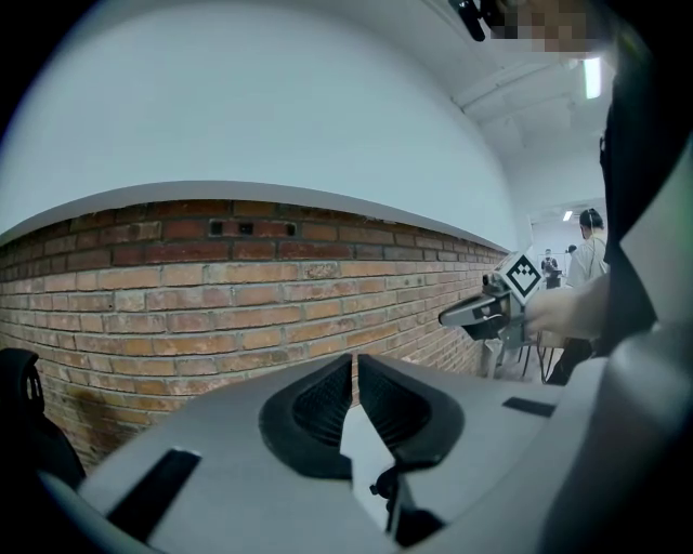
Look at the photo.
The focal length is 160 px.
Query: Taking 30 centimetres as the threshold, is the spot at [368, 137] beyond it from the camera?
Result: Yes
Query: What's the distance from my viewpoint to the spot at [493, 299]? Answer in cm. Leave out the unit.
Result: 21.7
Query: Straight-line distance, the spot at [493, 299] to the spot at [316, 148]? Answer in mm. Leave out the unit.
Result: 469
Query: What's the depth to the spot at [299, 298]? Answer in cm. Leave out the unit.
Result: 44.9
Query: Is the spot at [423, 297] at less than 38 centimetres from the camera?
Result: No
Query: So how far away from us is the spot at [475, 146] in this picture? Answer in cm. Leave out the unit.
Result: 98.6
